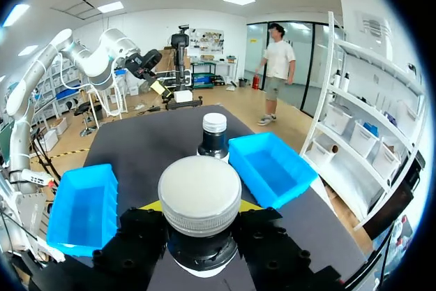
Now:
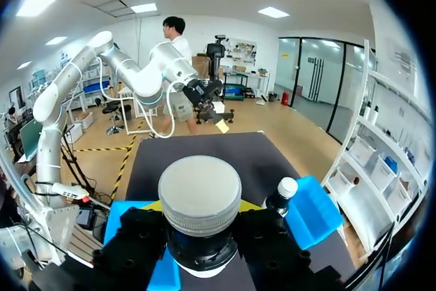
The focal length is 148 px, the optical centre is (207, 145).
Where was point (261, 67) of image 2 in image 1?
[230, 54]
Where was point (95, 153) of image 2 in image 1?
[71, 156]
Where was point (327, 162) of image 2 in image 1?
[303, 136]
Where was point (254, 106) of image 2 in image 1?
[225, 92]
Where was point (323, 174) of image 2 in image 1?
[299, 148]
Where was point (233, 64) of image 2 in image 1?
[201, 54]
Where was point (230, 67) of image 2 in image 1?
[198, 57]
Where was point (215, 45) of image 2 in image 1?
[179, 35]
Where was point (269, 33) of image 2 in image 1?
[236, 21]
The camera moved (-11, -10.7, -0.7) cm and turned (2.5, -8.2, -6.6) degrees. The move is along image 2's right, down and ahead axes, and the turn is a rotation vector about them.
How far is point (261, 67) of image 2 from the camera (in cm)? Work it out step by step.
Match in image 1: (230, 54)
Lens distortion: too large to triangulate
Depth ≈ 402.5 cm
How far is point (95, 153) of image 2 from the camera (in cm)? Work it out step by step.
Match in image 1: (71, 156)
Lens distortion: too large to triangulate
Depth ≈ 167.4 cm
